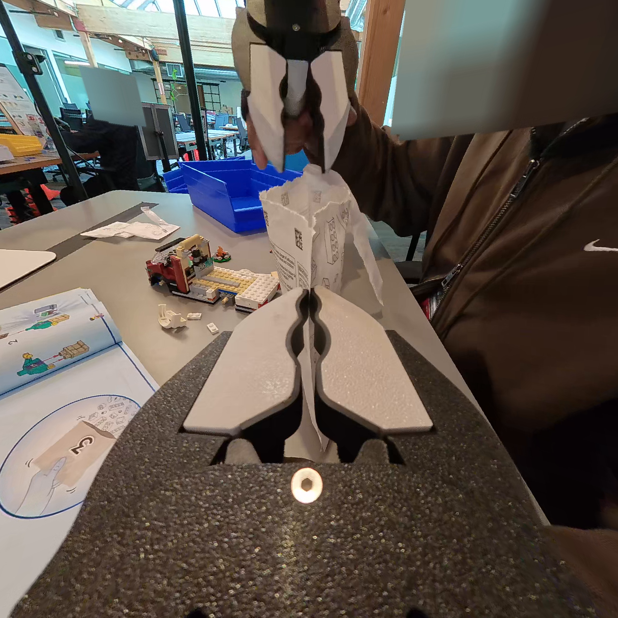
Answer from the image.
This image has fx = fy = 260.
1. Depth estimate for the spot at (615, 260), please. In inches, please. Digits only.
7.5
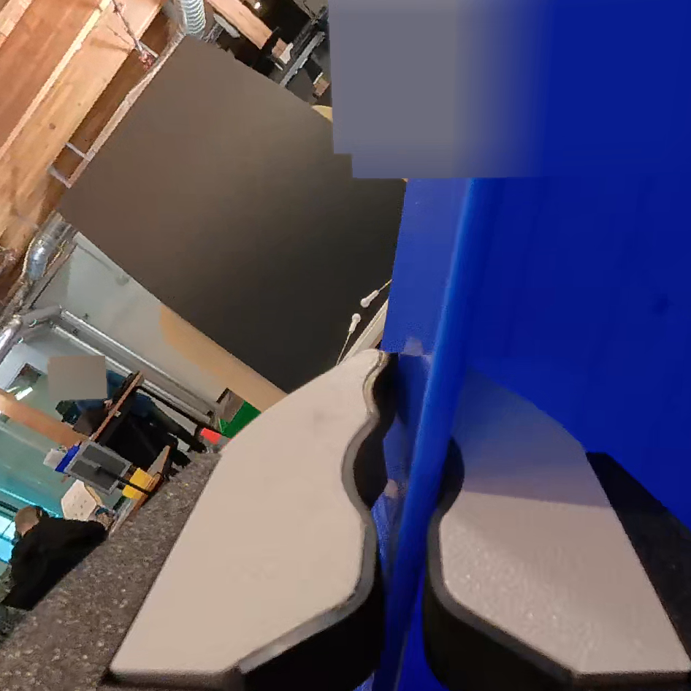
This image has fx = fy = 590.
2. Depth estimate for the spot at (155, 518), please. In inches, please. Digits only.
3.3
